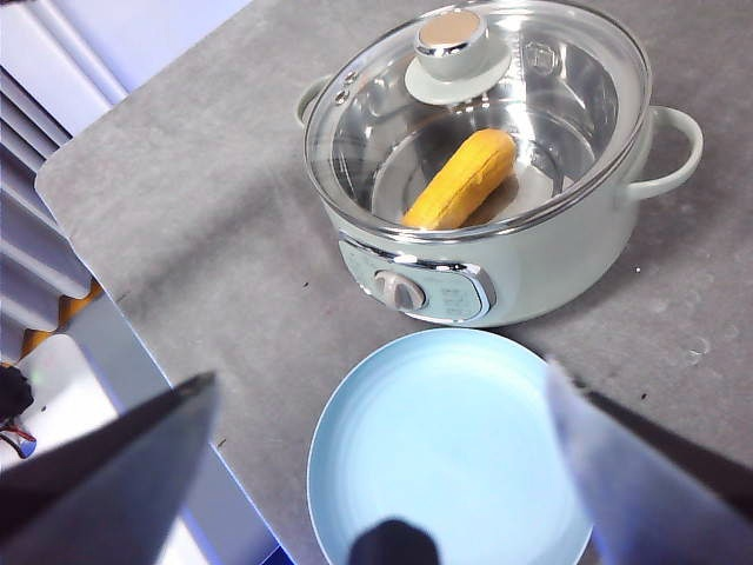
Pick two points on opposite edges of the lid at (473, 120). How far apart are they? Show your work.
Real span: about 23.5 cm
Endpoints: (308, 125), (642, 115)
Span in pixels = sqrt((642 - 308)^2 + (125 - 115)^2) = 334 px
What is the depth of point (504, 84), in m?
0.451
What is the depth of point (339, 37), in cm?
70.5
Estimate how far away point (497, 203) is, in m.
0.447
